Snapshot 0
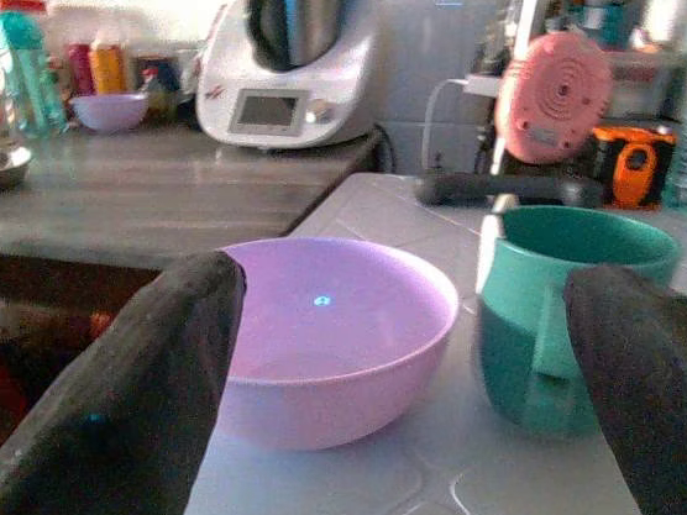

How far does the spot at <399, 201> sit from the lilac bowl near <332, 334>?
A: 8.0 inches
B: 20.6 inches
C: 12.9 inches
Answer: C: 12.9 inches
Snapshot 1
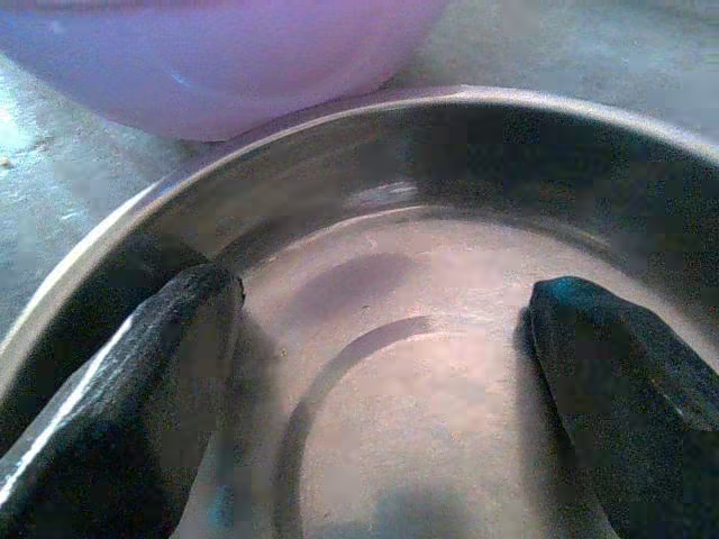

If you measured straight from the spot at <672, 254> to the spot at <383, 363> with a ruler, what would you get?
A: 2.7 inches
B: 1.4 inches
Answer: A: 2.7 inches
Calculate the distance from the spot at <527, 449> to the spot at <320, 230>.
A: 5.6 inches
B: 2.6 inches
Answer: B: 2.6 inches
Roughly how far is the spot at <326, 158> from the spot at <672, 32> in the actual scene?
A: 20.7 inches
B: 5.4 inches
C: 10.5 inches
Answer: B: 5.4 inches
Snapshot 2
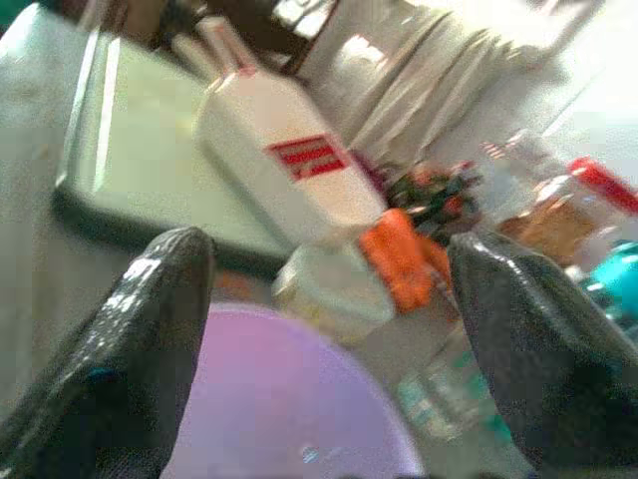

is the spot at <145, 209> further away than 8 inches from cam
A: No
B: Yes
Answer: B: Yes
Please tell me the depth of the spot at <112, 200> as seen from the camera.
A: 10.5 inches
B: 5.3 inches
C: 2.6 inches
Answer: A: 10.5 inches
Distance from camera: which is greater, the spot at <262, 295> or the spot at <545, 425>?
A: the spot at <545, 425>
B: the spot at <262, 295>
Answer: B: the spot at <262, 295>
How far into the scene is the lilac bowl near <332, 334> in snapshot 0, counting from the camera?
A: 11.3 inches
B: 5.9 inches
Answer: A: 11.3 inches
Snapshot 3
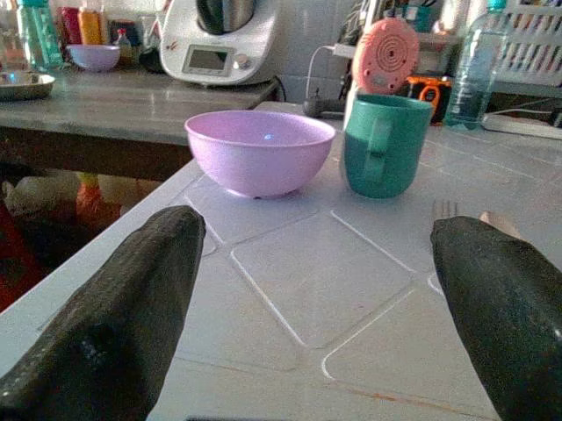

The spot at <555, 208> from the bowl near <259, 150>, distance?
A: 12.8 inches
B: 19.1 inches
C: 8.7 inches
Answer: A: 12.8 inches
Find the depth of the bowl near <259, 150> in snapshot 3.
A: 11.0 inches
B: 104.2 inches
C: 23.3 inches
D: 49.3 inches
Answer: A: 11.0 inches
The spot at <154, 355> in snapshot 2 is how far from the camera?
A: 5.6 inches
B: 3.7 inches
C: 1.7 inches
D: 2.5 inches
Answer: D: 2.5 inches
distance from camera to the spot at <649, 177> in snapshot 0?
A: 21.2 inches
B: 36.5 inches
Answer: A: 21.2 inches
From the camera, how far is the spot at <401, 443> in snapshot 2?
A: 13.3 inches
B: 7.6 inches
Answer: B: 7.6 inches
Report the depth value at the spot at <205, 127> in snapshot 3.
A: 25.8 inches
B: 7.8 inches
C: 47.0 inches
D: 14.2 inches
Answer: D: 14.2 inches
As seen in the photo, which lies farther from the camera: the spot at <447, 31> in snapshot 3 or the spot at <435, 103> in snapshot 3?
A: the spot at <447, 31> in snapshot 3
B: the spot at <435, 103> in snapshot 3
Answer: A: the spot at <447, 31> in snapshot 3
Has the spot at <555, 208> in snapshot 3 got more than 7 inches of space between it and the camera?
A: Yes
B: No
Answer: A: Yes
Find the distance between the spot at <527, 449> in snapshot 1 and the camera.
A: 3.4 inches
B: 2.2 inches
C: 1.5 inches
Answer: A: 3.4 inches
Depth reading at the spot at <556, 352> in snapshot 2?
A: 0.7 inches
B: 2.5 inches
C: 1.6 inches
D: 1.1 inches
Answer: B: 2.5 inches
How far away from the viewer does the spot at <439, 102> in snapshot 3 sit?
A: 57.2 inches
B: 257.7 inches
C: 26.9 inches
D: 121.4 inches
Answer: C: 26.9 inches
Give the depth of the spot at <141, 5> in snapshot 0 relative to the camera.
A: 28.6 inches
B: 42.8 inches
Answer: B: 42.8 inches
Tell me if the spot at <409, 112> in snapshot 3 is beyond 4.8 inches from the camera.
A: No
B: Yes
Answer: B: Yes
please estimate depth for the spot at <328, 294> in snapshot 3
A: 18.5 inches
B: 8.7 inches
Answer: B: 8.7 inches
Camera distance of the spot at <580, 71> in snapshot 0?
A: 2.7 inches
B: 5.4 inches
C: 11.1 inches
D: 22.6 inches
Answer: D: 22.6 inches
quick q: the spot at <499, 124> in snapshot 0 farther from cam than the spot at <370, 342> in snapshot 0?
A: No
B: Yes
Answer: B: Yes
